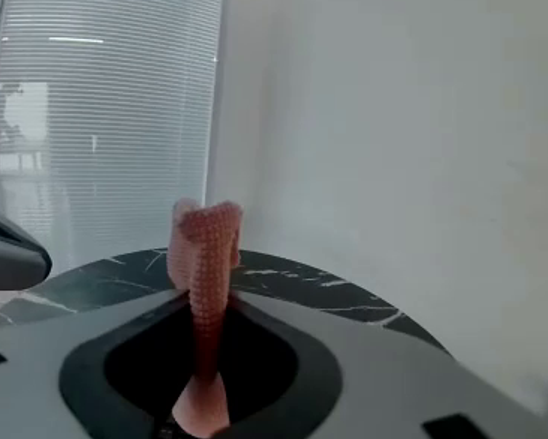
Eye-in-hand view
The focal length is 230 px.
pixel <207, 301> or pixel <24, 48> nearer to camera Pixel <207, 301>
Estimate the true distance between pixel <291, 132> and pixel <207, 301>. (Unit: meters) 1.05 m
What's the camera depth reading for pixel <291, 132> in meters? 1.03 m
How far is pixel <51, 102> from where the picture was taken in meters? 0.57 m
Guess how far pixel <69, 219> is from the lens. (Unit: meters) 0.80 m
distance from camera to pixel <71, 223> in meters? 0.82 m
How far is pixel <258, 111> from where the picture was taken in meters? 1.14 m
